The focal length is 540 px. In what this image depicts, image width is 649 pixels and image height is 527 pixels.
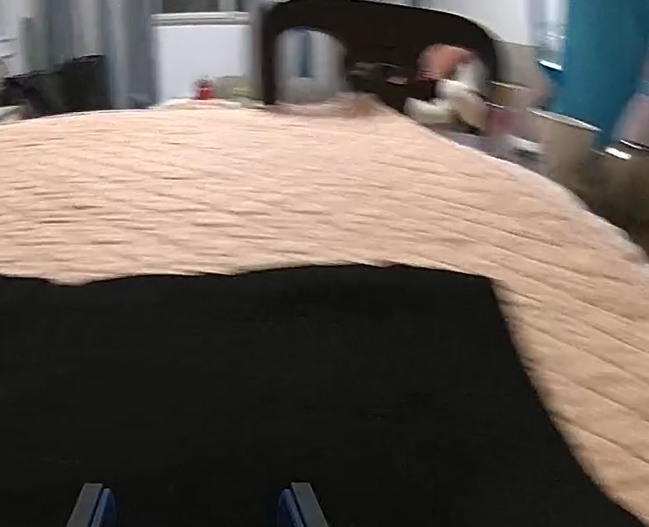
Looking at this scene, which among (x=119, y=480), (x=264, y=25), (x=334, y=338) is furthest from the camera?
(x=264, y=25)

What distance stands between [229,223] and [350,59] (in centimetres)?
56.1

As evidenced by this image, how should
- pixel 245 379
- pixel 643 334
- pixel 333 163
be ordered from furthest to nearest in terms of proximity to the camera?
pixel 333 163 > pixel 643 334 > pixel 245 379

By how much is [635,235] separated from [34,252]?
0.51 metres

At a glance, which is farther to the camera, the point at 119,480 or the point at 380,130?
the point at 380,130

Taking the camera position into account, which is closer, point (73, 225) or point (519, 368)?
point (519, 368)

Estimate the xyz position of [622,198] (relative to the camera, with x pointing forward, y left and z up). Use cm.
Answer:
(47.1, -29.5, 7.5)

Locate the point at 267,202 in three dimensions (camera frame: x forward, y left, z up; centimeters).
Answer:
(39.1, 4.1, 4.4)

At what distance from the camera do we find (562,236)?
0.37 meters

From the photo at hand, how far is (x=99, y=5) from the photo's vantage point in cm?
386.0

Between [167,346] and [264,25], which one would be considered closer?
[167,346]

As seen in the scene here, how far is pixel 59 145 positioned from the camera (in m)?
0.54

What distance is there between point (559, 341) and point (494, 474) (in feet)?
0.42

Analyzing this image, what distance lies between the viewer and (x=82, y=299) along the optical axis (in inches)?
8.60

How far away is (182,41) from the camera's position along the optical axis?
4162 millimetres

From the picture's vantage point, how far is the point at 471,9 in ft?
12.17

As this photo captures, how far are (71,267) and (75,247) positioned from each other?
0.092 ft

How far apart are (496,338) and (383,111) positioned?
0.58 metres

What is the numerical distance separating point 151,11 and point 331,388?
4573 mm

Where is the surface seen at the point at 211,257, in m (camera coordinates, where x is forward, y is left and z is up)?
(0.301, 0.063, 0.004)

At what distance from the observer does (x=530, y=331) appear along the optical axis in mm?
261

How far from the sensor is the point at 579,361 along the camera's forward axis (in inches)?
9.48

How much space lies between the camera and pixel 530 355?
9.51 inches
